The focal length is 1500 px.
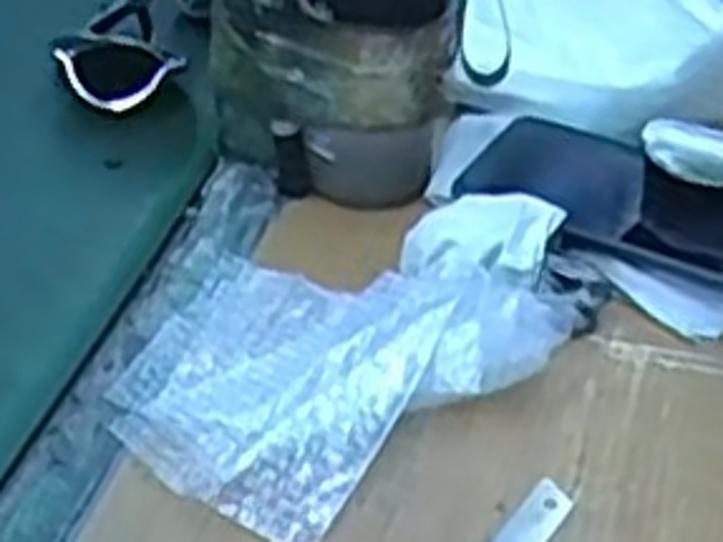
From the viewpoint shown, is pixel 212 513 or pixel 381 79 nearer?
pixel 212 513

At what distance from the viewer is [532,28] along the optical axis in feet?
2.560

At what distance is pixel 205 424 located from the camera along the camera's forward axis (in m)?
0.624

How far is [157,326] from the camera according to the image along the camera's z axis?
2.287 ft

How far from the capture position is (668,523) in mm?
606

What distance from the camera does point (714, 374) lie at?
688 mm

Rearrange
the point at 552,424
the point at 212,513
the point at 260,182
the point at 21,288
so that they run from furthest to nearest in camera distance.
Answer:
the point at 260,182
the point at 21,288
the point at 552,424
the point at 212,513

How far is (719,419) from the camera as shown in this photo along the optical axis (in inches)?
26.18

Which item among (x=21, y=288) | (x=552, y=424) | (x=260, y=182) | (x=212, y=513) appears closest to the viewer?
(x=212, y=513)

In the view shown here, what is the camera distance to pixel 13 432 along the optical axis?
62.8 cm

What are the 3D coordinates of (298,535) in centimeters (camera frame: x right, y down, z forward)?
(-2.5, 10.4, 58.9)

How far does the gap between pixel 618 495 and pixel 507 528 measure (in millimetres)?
50

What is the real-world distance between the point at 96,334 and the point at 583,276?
232 millimetres

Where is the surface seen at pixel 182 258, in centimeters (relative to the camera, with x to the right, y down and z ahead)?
(-8.9, -0.6, 74.2)

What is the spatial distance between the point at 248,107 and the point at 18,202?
0.132 meters

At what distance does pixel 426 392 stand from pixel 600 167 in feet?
0.745

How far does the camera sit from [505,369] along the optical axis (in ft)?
2.122

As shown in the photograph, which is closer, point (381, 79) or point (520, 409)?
point (520, 409)

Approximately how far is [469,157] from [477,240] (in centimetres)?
13.1

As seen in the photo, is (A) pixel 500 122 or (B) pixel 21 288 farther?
(A) pixel 500 122

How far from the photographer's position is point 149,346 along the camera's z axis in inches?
26.91

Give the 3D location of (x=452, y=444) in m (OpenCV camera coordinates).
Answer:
(0.038, 0.074, 0.642)

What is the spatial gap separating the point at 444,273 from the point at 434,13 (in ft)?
0.431
